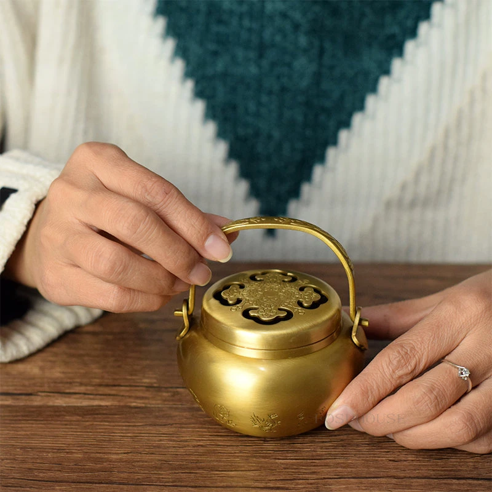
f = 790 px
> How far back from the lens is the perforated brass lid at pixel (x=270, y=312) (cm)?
approximately 33.9 cm
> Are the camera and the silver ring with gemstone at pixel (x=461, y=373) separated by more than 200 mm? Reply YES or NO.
YES
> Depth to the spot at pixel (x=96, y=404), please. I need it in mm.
approximately 378 mm
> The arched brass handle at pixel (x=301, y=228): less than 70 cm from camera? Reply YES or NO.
YES
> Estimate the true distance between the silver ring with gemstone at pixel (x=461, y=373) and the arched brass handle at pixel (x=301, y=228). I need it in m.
approximately 0.095 m
